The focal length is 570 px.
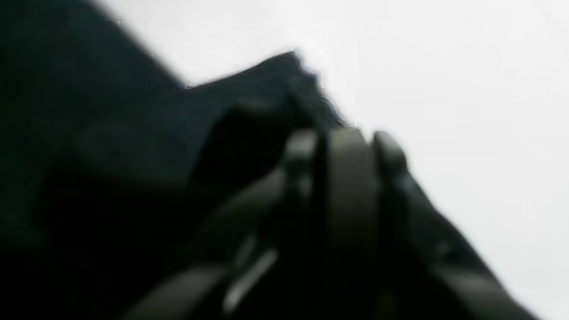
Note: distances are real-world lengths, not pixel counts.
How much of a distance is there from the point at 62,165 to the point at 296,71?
0.388 ft

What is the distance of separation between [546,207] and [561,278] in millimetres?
44

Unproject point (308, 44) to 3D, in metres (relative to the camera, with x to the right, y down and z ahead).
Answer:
(0.012, -0.056, 0.282)

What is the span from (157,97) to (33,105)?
0.042 meters

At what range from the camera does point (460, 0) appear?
0.355 m

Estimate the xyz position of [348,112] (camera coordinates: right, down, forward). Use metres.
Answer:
(0.032, -0.023, 0.281)

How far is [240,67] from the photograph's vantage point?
0.258 m

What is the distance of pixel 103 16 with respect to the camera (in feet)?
0.743

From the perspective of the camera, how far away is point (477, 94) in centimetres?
33.6

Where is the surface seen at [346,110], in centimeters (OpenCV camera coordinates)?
(3.1, -2.4, 28.1)

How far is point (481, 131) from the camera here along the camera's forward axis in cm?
32.8

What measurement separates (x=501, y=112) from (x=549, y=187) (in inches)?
2.26

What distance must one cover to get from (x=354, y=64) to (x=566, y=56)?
0.198 metres

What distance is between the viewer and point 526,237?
32.1 cm

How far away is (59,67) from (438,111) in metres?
0.195

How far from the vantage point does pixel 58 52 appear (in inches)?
8.42

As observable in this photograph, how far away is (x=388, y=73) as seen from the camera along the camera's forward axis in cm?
30.4

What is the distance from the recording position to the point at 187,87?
0.239 m
